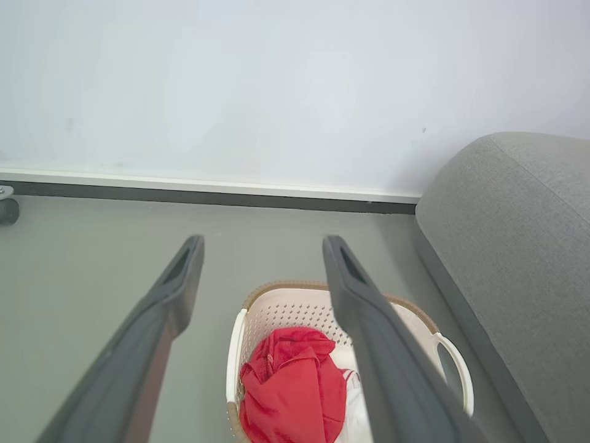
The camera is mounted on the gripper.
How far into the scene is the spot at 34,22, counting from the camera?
I'd say 446 millimeters.

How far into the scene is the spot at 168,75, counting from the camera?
I'd say 548 millimeters.

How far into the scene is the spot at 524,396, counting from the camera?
I'd say 450 millimeters.

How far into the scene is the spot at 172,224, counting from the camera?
I'd say 685 millimeters.

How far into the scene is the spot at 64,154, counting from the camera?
I'd say 602 millimeters.

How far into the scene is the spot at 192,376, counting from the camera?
I'd say 463 millimeters.

